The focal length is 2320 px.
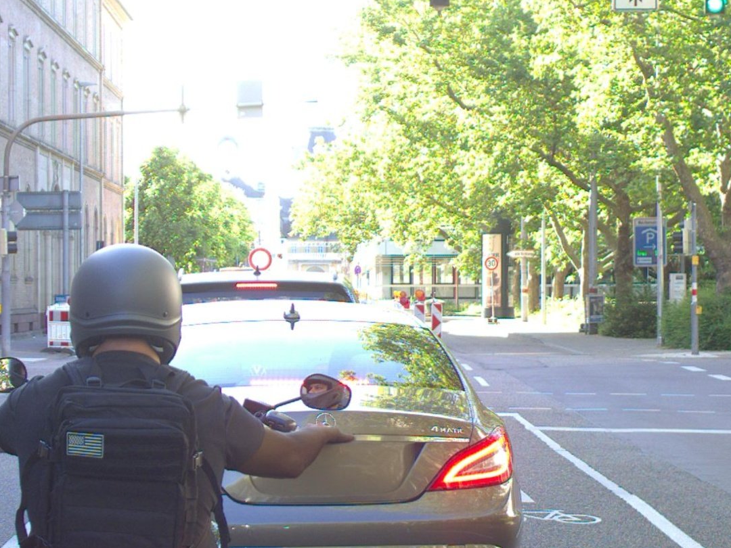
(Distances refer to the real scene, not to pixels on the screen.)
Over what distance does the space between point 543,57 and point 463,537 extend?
199ft

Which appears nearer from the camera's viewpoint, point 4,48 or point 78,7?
point 4,48

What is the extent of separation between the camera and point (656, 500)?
16434 millimetres

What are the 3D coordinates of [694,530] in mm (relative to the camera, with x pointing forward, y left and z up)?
(14548, -2063, -1600)

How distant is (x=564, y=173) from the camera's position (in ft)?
246

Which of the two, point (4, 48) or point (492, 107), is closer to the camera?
point (4, 48)

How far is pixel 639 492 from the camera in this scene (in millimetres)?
16997

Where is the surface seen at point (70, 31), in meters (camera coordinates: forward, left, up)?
(74.75, 9.49, 7.77)

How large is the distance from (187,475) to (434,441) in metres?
4.44

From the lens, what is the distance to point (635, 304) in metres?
71.8

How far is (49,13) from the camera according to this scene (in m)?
69.3

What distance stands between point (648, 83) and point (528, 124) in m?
19.6

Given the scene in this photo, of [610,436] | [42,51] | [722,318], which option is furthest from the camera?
[42,51]

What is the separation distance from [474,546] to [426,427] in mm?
505

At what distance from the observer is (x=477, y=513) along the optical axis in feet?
30.2

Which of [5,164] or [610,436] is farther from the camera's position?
[5,164]

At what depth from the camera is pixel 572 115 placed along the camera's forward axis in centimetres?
7007

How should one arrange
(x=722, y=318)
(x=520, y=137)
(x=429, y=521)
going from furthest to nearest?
(x=520, y=137) → (x=722, y=318) → (x=429, y=521)

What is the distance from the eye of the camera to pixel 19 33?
63416mm

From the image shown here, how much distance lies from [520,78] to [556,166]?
13.7 ft

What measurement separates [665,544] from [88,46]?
67.2 metres

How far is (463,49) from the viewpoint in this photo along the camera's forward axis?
74513 millimetres

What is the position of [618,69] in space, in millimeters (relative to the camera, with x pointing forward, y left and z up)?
(58020, -6312, 5077)
